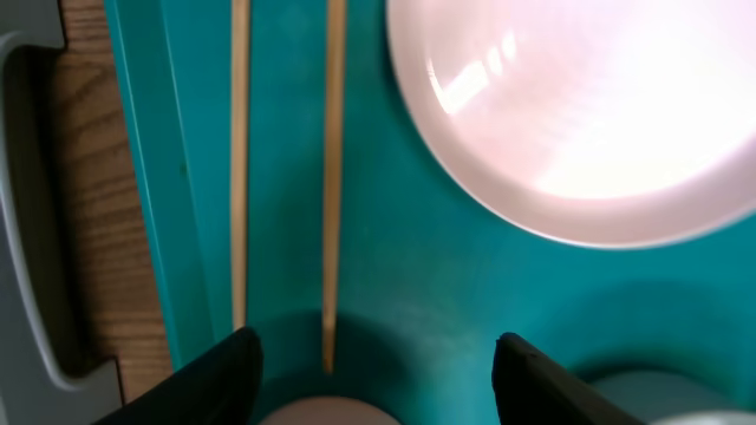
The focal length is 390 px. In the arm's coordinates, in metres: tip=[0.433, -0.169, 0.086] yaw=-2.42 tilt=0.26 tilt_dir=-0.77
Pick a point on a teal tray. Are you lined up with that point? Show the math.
Teal tray: at (455, 279)
Going straight down, the gripper lands at: (381, 249)
Gap right in the picture ≈ 0.036 m
Gap up in the picture ≈ -0.014 m
Picture right, in the arm's axes = (cos(yaw), sin(yaw)) = (cos(-2.42), sin(-2.42)) = (-0.751, -0.661)
Picture up, in the arm's axes = (-sin(yaw), cos(yaw)) = (0.661, -0.751)
Move = gap right · picture right + gap up · picture up = 0.036 · (-0.751, -0.661) + (-0.014) · (0.661, -0.751) = (-0.036, -0.013) m
New position = tip + move = (0.433, -0.169) + (-0.036, -0.013) = (0.397, -0.182) m
Length of the move = √((-0.036)² + (-0.013)²) = 0.038 m
Lined up (within 0.02 m)? 0.038 ≥ 0.02, so no
